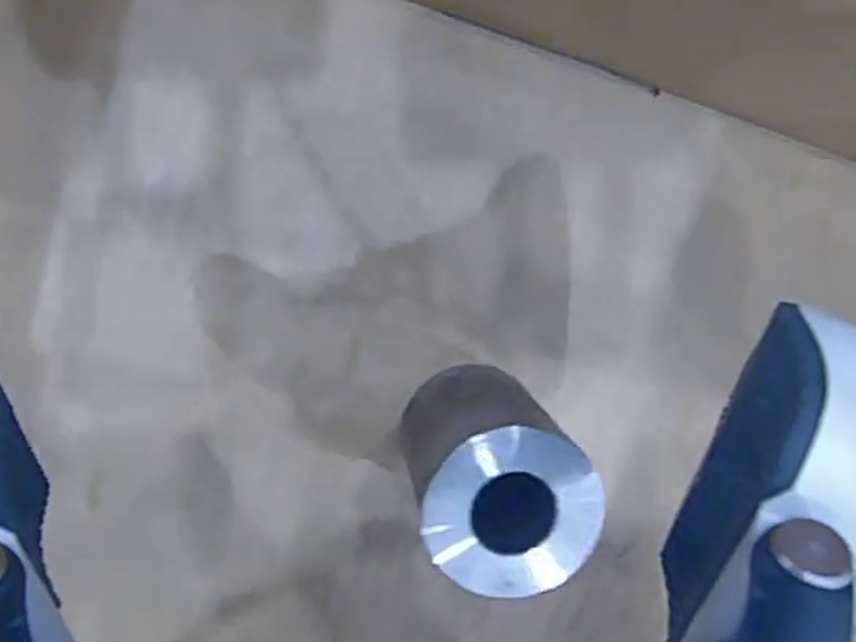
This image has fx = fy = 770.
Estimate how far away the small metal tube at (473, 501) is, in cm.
15.6
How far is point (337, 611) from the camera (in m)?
0.214
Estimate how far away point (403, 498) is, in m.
0.208
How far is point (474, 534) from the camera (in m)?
0.158
